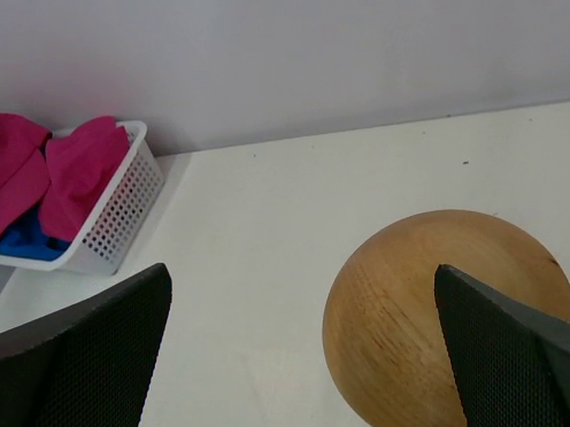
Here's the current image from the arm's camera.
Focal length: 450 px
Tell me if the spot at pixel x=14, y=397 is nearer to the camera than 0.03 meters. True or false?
false
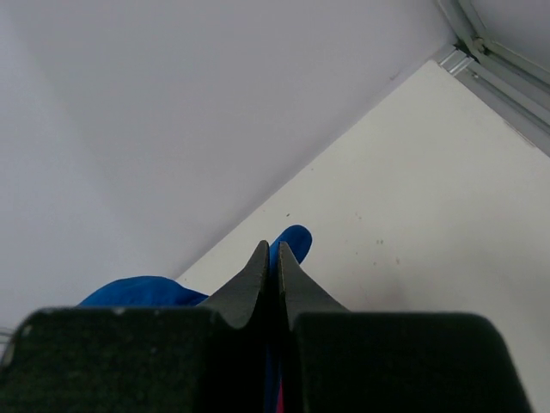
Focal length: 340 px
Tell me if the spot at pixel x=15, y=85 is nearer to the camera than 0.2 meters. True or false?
false
